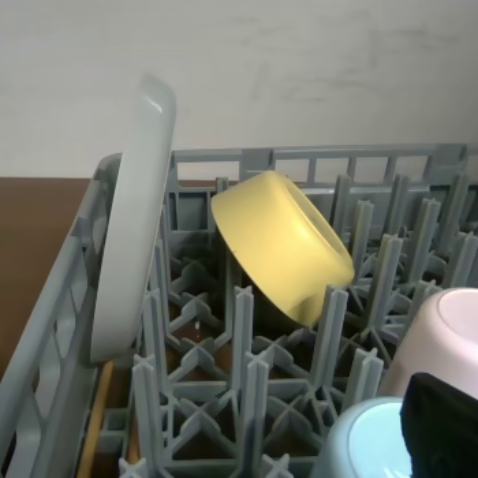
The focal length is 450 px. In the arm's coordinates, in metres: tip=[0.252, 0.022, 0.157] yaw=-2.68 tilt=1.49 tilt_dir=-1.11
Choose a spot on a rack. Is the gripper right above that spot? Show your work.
Rack: at (51, 395)
Where the gripper would land: below the image
Gap right in the image: about -0.074 m
Gap up in the image: about 0.093 m
Image right, in the arm's axes = (cos(yaw), sin(yaw)) = (cos(-2.68), sin(-2.68)) = (-0.895, -0.445)
Image up, in the arm's axes = (-sin(yaw), cos(yaw)) = (0.445, -0.895)
Move = gap right * image right + gap up * image up = -0.074 * (-0.895, -0.445) + 0.093 * (0.445, -0.895) = (0.108, -0.050) m
Target = tip + move = (0.252, 0.022) + (0.108, -0.050) = (0.360, -0.028) m
Distance to move = sqrt(0.108^2 + (-0.050)^2) = 0.119 m
Lined up (within 0.02 m)? 0.119 >= 0.02, so no
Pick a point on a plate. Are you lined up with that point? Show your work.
Plate: at (138, 220)
Where the gripper would land: below the image
Gap right in the image: about -0.025 m
Gap up in the image: about 0.127 m
Image right, in the arm's axes = (cos(yaw), sin(yaw)) = (cos(-2.68), sin(-2.68)) = (-0.895, -0.445)
Image up, in the arm's axes = (-sin(yaw), cos(yaw)) = (0.445, -0.895)
Move = gap right * image right + gap up * image up = -0.025 * (-0.895, -0.445) + 0.127 * (0.445, -0.895) = (0.079, -0.103) m
Target = tip + move = (0.252, 0.022) + (0.079, -0.103) = (0.331, -0.081) m
Distance to move = sqrt(0.079^2 + (-0.103)^2) = 0.130 m
Lined up (within 0.02 m)? 0.130 >= 0.02, so no
